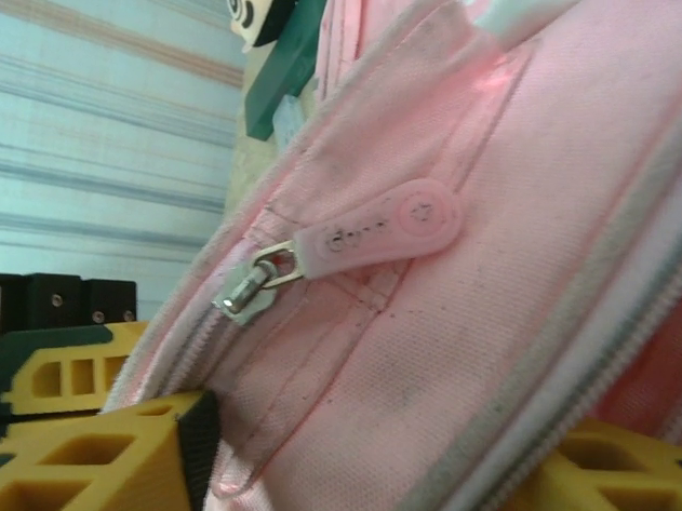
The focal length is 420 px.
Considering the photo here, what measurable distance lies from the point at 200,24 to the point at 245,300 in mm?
762

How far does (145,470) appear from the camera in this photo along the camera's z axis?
0.204 ft

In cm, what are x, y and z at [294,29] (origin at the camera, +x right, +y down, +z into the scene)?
(-5.1, -24.6, 45.8)

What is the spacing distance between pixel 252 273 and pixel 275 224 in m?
0.012

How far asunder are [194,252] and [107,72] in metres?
0.308

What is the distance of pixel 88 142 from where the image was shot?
0.642 m

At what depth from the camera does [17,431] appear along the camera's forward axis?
11.7 cm

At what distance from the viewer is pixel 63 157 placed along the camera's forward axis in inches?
24.75

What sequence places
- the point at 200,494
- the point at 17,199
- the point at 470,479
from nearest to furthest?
the point at 470,479, the point at 200,494, the point at 17,199

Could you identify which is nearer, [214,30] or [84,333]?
[84,333]

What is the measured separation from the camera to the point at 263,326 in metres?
0.090

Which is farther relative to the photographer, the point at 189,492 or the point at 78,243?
the point at 78,243

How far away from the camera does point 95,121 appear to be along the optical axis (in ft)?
2.111

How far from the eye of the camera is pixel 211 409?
0.294ft

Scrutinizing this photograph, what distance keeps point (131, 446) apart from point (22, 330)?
12.6 centimetres

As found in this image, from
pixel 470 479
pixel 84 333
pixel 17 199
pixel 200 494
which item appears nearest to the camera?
pixel 470 479

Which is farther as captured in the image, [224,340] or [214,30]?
[214,30]

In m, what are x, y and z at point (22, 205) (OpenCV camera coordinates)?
(-0.464, -0.072, 0.611)

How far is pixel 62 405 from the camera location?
119 mm

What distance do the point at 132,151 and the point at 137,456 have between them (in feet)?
2.329

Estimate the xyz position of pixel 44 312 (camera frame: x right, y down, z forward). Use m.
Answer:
(-0.115, 0.022, 0.164)

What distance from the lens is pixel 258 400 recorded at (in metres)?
0.092

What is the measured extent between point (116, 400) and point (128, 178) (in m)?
0.674
